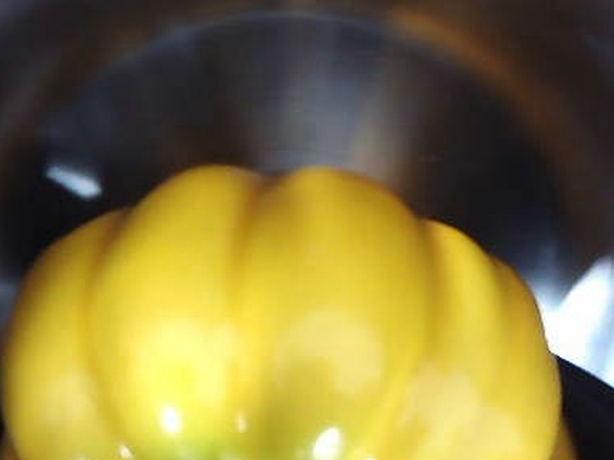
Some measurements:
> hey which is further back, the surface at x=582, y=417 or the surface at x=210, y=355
I think the surface at x=582, y=417.
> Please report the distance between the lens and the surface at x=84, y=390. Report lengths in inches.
Its depth is about 3.2 inches.
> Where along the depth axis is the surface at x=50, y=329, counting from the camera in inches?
About 3.3 inches from the camera.
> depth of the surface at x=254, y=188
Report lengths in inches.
I'd say 3.5 inches.
